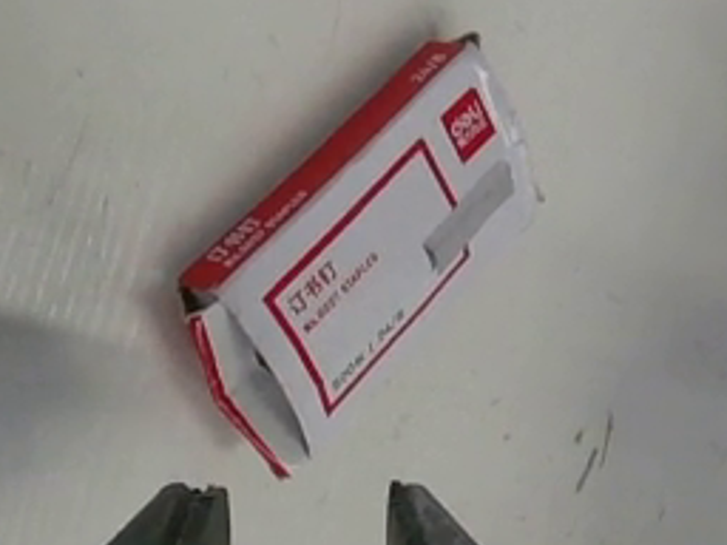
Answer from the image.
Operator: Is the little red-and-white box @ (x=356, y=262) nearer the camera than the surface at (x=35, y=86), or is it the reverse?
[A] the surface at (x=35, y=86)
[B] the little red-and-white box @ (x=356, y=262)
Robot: [A] the surface at (x=35, y=86)
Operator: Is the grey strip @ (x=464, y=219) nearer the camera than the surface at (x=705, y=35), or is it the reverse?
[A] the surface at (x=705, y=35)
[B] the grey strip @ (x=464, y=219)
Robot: [B] the grey strip @ (x=464, y=219)
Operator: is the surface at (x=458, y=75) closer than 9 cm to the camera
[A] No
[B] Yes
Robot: [A] No
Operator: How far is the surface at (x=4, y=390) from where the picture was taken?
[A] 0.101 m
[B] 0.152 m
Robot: [B] 0.152 m
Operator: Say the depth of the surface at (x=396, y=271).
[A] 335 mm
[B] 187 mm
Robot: [B] 187 mm
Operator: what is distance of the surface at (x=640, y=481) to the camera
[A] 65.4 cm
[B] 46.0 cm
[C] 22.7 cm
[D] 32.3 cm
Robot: [D] 32.3 cm
